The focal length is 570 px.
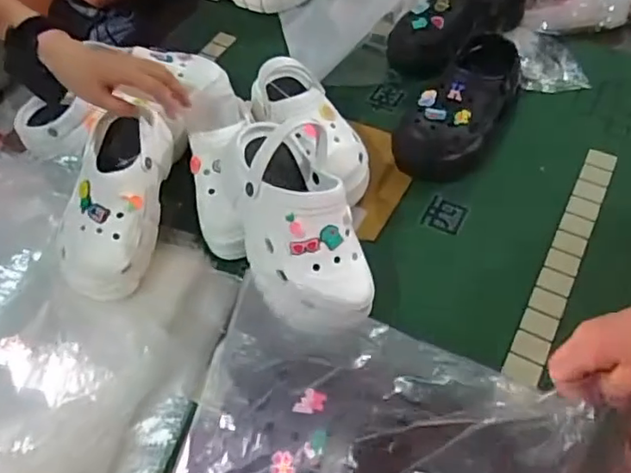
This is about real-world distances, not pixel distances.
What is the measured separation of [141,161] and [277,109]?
19.5cm

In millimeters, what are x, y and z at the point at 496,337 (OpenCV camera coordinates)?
(259, 142, 818)

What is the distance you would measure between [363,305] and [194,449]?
0.731ft

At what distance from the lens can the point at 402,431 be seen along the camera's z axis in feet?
1.430

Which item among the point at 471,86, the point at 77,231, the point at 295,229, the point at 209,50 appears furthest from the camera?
the point at 209,50

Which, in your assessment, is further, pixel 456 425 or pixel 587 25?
pixel 587 25

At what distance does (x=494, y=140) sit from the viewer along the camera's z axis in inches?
31.35

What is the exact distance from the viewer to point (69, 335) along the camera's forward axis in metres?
0.656

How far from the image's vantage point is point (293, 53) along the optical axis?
1.078 metres

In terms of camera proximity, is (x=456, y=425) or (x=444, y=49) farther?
(x=444, y=49)

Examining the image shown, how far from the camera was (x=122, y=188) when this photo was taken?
68.3 centimetres

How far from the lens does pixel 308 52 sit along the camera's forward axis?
107.4 cm

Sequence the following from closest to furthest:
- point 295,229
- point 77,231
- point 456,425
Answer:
1. point 456,425
2. point 295,229
3. point 77,231

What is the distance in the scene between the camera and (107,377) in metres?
0.636

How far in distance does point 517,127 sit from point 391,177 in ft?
0.668

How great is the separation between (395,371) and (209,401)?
168 mm

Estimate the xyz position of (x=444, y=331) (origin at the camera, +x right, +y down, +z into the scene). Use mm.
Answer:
(186, 134, 826)

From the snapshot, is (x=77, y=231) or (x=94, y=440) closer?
(x=94, y=440)

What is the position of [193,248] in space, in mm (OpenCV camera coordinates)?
(-161, 14, 784)

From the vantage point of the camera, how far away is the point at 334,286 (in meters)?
0.630

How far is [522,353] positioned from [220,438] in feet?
1.152

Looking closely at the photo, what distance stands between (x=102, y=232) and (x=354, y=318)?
307mm

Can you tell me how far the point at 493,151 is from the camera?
2.609 ft
